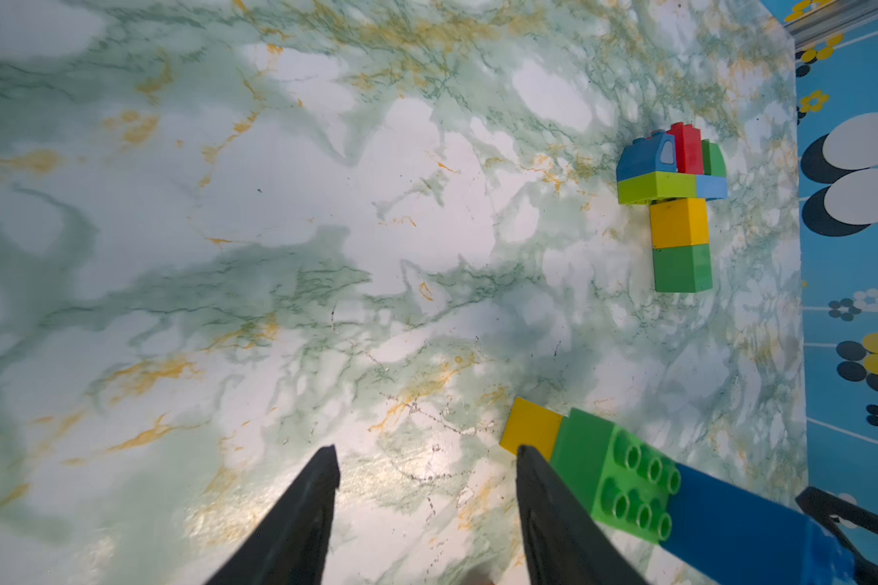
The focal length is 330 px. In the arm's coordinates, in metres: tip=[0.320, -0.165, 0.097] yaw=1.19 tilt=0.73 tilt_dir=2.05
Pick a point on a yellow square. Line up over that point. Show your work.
Yellow square: at (680, 222)
Spot straight below the gripper: (336, 393)
Error right in the picture ~ 0.292 m
Error up in the picture ~ 0.105 m
Picture right, in the arm's axes = (cos(yaw), sin(yaw)) = (cos(1.19), sin(1.19)) = (0.372, 0.928)
Picture up, in the arm's axes = (-sin(yaw), cos(yaw)) = (-0.928, 0.372)
Move = error right * picture right + error up * picture up = 0.292 * (0.372, 0.928) + 0.105 * (-0.928, 0.372) = (0.011, 0.310) m
Target = tip + move = (0.320, -0.165) + (0.011, 0.310) = (0.331, 0.145) m
Length of the move = sqrt(0.011**2 + 0.310**2) = 0.310 m
Lined up to begin with (within 0.02 m)? 0.310 >= 0.02, so no
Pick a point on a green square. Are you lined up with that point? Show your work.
Green square: at (683, 269)
Spot straight below the gripper: (336, 393)
Error right in the picture ~ 0.296 m
Error up in the picture ~ 0.067 m
Picture right, in the arm's axes = (cos(yaw), sin(yaw)) = (cos(1.19), sin(1.19)) = (0.372, 0.928)
Picture up, in the arm's axes = (-sin(yaw), cos(yaw)) = (-0.928, 0.372)
Move = error right * picture right + error up * picture up = 0.296 * (0.372, 0.928) + 0.067 * (-0.928, 0.372) = (0.048, 0.300) m
Target = tip + move = (0.320, -0.165) + (0.048, 0.300) = (0.368, 0.135) m
Length of the move = sqrt(0.048**2 + 0.300**2) = 0.304 m
Lined up (within 0.02 m)? 0.304 >= 0.02, so no
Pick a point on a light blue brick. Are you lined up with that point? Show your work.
Light blue brick: at (710, 187)
Spot straight below the gripper: (336, 393)
Error right in the picture ~ 0.333 m
Error up in the picture ~ 0.138 m
Picture right, in the arm's axes = (cos(yaw), sin(yaw)) = (cos(1.19), sin(1.19)) = (0.372, 0.928)
Picture up, in the arm's axes = (-sin(yaw), cos(yaw)) = (-0.928, 0.372)
Move = error right * picture right + error up * picture up = 0.333 * (0.372, 0.928) + 0.138 * (-0.928, 0.372) = (-0.004, 0.360) m
Target = tip + move = (0.320, -0.165) + (-0.004, 0.360) = (0.316, 0.195) m
Length of the move = sqrt((-0.004)**2 + 0.360**2) = 0.360 m
Lined up (within 0.02 m)? 0.360 >= 0.02, so no
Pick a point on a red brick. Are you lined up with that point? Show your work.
Red brick: at (687, 147)
Spot straight below the gripper: (336, 393)
Error right in the picture ~ 0.290 m
Error up in the picture ~ 0.163 m
Picture right, in the arm's axes = (cos(yaw), sin(yaw)) = (cos(1.19), sin(1.19)) = (0.372, 0.928)
Picture up, in the arm's axes = (-sin(yaw), cos(yaw)) = (-0.928, 0.372)
Move = error right * picture right + error up * picture up = 0.290 * (0.372, 0.928) + 0.163 * (-0.928, 0.372) = (-0.043, 0.330) m
Target = tip + move = (0.320, -0.165) + (-0.043, 0.330) = (0.277, 0.165) m
Length of the move = sqrt((-0.043)**2 + 0.330**2) = 0.333 m
Lined up (within 0.02 m)? 0.333 >= 0.02, so no
